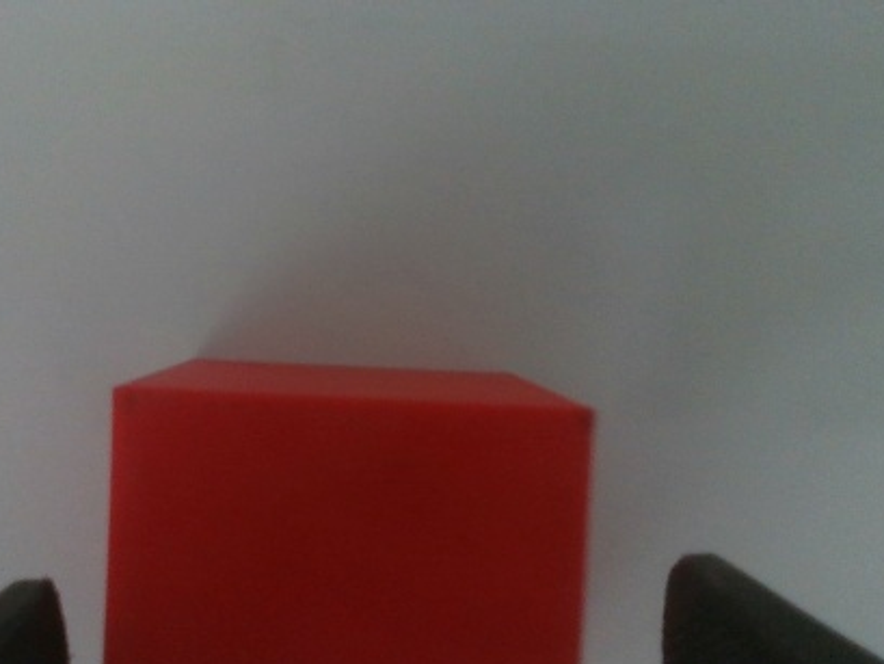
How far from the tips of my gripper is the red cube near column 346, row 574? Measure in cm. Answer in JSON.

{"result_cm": 1.7}

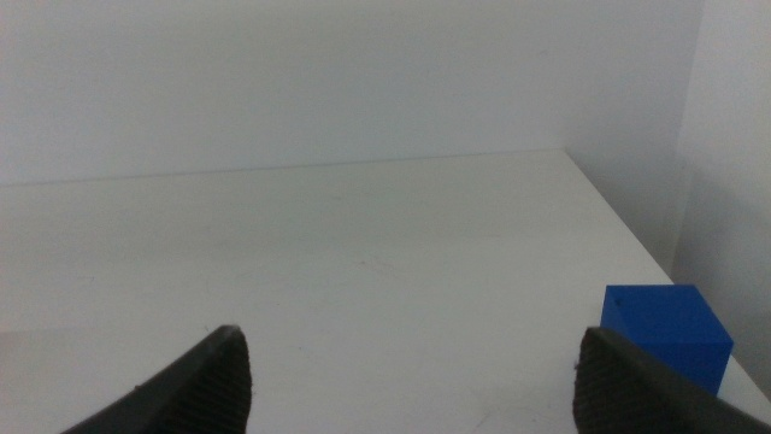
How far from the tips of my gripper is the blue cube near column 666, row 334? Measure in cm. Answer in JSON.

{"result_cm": 21.5}

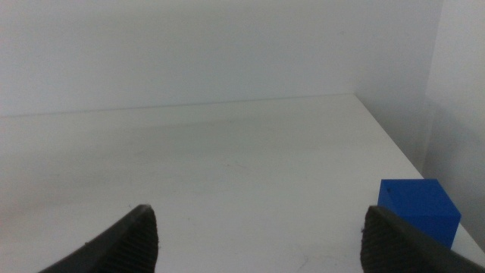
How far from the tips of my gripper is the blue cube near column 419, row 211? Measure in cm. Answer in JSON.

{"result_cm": 21.4}

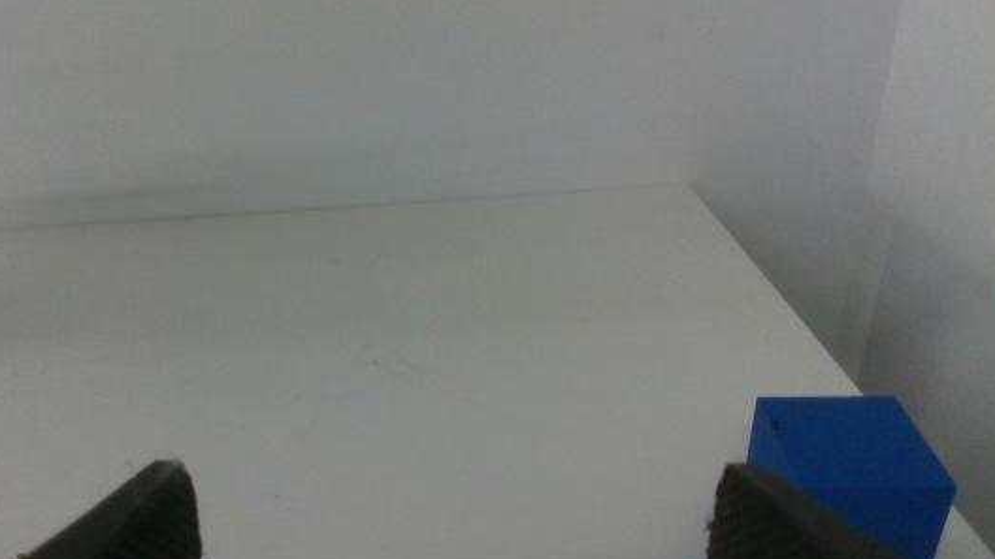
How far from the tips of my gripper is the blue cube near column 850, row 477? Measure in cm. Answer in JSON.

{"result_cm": 21.3}

